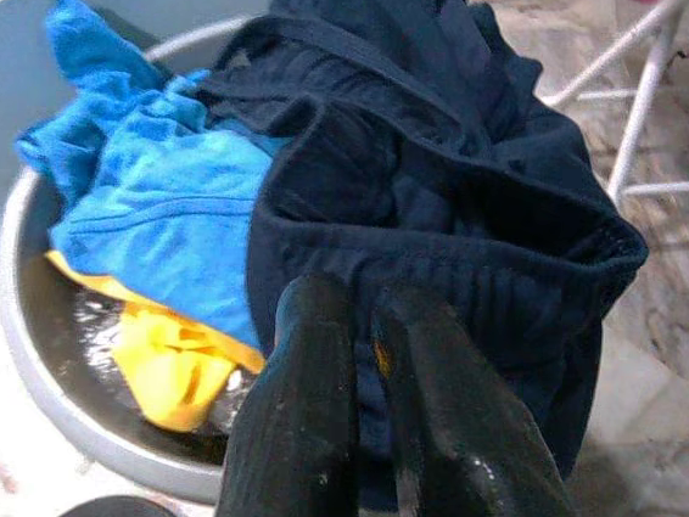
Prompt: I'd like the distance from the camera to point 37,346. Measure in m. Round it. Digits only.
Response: 0.23

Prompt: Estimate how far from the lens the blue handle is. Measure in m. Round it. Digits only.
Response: not found

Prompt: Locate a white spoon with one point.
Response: no white spoon visible

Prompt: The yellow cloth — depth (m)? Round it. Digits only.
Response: 0.23

